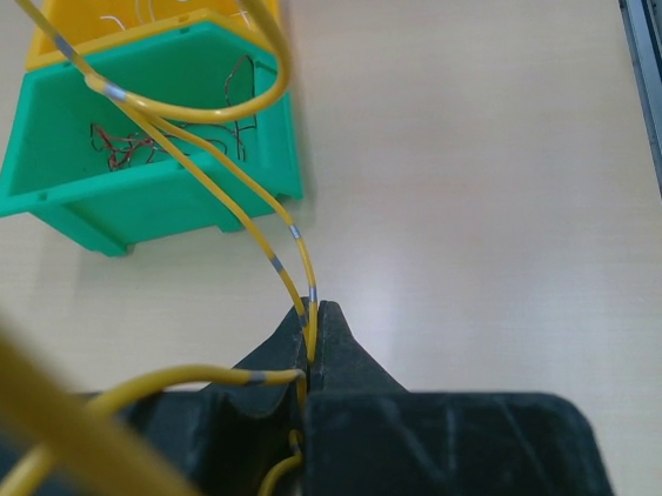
Seen from the camera, the spot at (633, 219) lies at a depth of 0.273m.
The estimated depth of the spot at (379, 101) from the camera is 0.353m.
From the lens, the spot at (621, 40) is about 0.331m away.
The spot at (392, 316) is at a depth of 0.279m.
A straight line from the spot at (392, 316) to the spot at (318, 9) would be 0.292m long.
In this image, the spot at (318, 9) is behind the spot at (21, 172) by roughly 0.121m.
